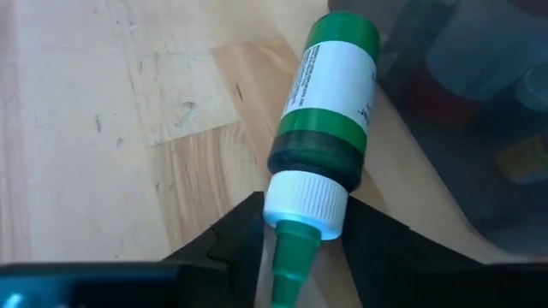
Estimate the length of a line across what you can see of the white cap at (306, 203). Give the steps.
Actual size ≈ 2.6 cm
Edge pixels: (266, 193), (344, 213)
Size in the image = √((344 − 266)² + (213 − 193)²) = 81 px
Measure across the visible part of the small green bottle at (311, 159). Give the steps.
Actual size ≈ 3.1 cm
Edge pixels: (271, 153), (362, 167)
Size in the image = √((362 − 271)² + (167 − 153)²) = 92 px
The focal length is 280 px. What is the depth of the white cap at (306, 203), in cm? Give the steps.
Depth = focal length × actual size / size in the image = 280 × 2.6 / 81 = 9.0 cm
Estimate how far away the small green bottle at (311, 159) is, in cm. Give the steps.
Depth = focal length × actual size / size in the image = 280 × 3.1 / 92 = 9.4 cm
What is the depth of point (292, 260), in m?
0.082
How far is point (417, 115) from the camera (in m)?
0.128
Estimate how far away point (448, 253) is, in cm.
6.2
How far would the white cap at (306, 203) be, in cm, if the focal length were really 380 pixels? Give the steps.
Depth = focal length × actual size / size in the image = 380 × 2.6 / 81 = 12.2 cm
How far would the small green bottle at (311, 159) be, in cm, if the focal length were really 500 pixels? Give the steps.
Depth = focal length × actual size / size in the image = 500 × 3.1 / 92 = 16.8 cm
